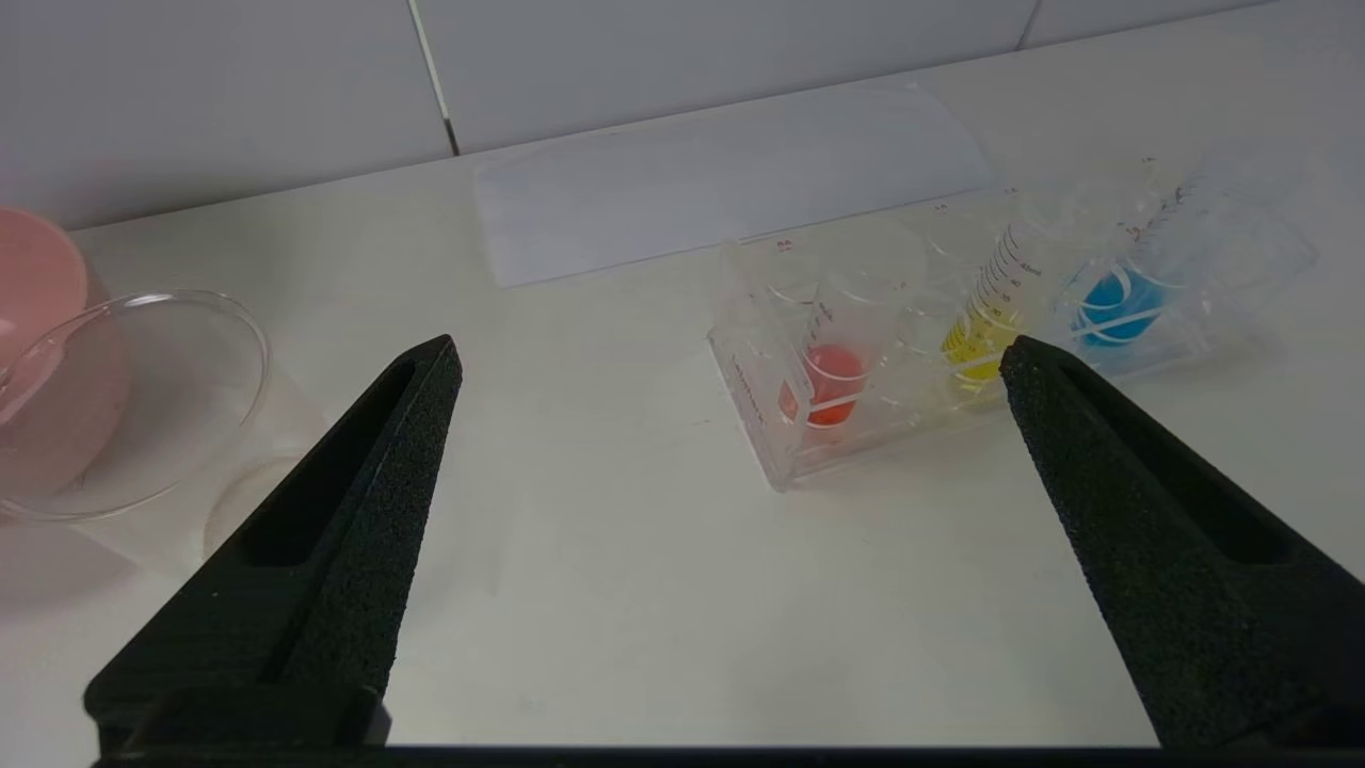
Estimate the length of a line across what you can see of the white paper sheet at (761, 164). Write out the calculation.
True span ~ 30.0 cm
Edge pixels: (482, 223), (958, 123)
Apparent span = sqrt((958 - 482)**2 + (223 - 123)**2) = 486 px
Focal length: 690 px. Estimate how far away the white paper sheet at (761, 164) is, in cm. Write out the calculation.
Depth = focal length * true span / apparent span = 690 * 30.0 / 486 = 42.6 cm
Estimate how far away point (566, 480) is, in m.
0.303
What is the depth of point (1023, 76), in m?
0.469
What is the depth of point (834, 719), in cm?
25.4
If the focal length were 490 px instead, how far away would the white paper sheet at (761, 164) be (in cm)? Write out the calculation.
Depth = focal length * true span / apparent span = 490 * 30.0 / 486 = 30.2 cm
